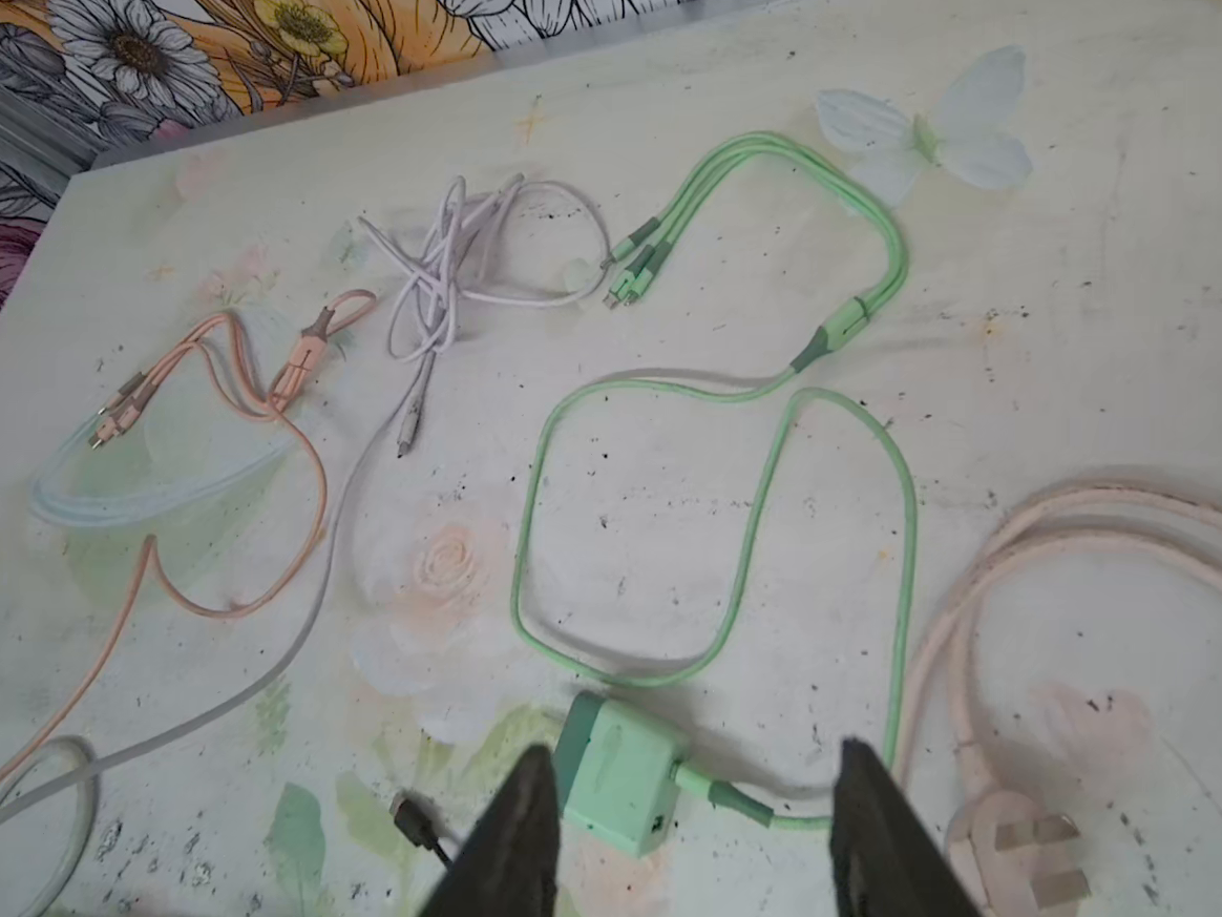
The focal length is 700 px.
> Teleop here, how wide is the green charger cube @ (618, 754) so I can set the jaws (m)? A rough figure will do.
0.05m
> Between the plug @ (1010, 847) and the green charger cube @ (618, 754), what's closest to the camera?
The plug
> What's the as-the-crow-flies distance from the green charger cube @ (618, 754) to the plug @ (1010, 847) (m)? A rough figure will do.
0.13m
